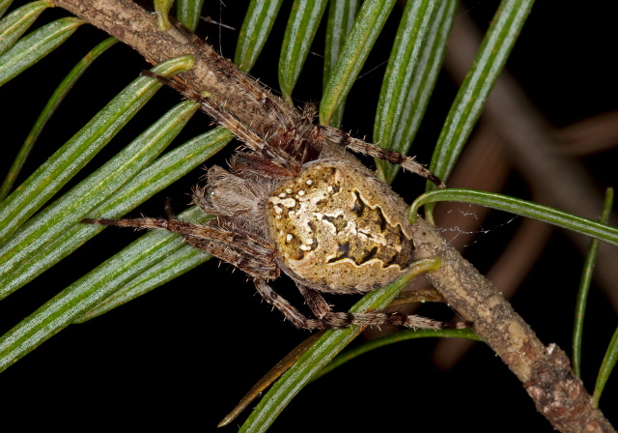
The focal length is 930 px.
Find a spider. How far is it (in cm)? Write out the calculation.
Location: (302, 214)
Endpoints: (146, 72), (462, 324)
Size in the image = √((462 - 146)² + (324 - 72)²) = 404 px
Physical size ≈ 2.6 cm
Depth = focal length · physical size / size in the image = 930 · 2.6 / 404 = 6.0 cm
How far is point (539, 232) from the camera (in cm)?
7.5
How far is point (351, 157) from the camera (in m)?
0.058
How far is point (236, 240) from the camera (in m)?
0.063
